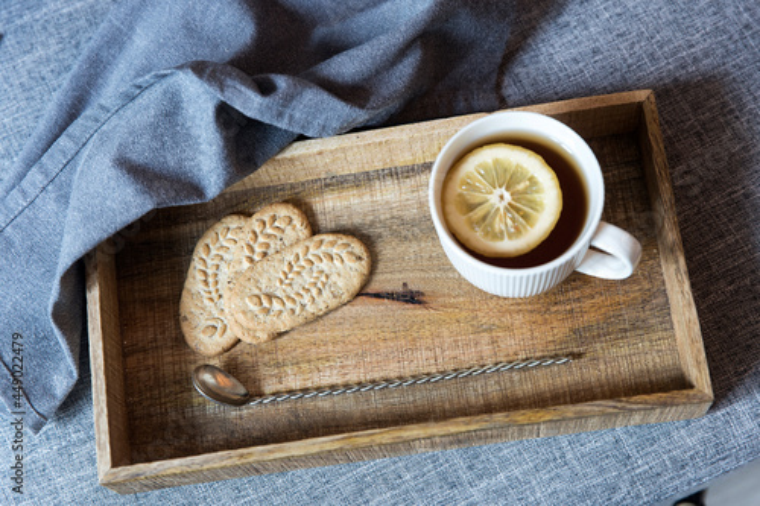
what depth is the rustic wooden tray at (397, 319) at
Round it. About 65 centimetres.
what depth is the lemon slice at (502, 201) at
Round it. About 60 centimetres.
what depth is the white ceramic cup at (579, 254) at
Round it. About 59 centimetres.
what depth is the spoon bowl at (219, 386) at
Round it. About 63 centimetres.
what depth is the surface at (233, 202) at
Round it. About 67 centimetres.
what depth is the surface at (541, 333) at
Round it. About 64 centimetres.
